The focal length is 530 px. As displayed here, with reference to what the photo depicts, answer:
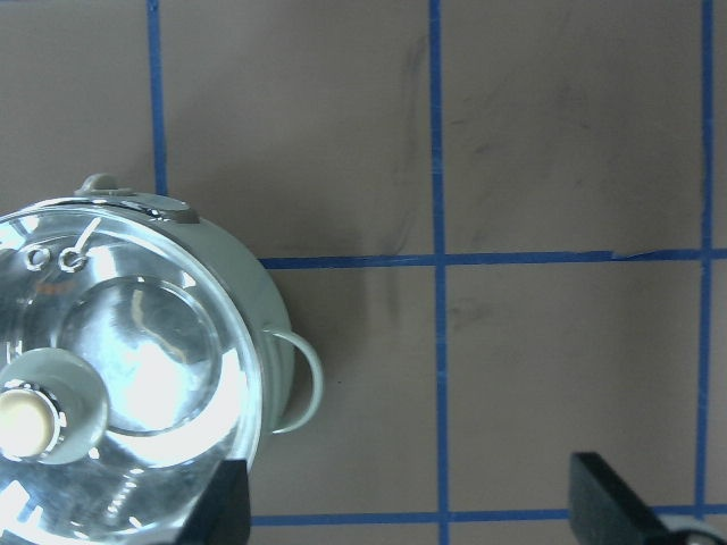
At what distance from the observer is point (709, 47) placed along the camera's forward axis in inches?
17.66

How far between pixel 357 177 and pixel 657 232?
268mm

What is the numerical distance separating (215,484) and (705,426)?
1.633ft

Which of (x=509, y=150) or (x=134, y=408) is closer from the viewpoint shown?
(x=134, y=408)

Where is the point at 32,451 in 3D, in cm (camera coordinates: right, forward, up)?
(-18.2, 28.1, -9.8)

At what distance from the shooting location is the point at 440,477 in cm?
48.1

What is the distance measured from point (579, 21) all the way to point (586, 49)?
25mm

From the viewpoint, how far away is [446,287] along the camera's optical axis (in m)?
0.467

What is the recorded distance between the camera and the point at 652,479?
0.480 metres

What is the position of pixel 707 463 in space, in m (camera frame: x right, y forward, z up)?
(0.309, 0.478, -0.179)

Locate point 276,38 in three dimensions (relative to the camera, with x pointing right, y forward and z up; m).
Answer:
(-0.080, 0.449, 0.198)

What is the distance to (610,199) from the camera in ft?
1.507

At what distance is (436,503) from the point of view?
0.483 m

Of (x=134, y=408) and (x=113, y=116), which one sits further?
(x=113, y=116)

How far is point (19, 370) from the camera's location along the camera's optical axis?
296 millimetres

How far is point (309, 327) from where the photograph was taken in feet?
1.541

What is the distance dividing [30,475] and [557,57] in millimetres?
530

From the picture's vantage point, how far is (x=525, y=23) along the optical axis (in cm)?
44.8

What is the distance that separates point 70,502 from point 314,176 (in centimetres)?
31.4

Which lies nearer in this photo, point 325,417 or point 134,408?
point 134,408

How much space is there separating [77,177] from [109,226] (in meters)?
0.160
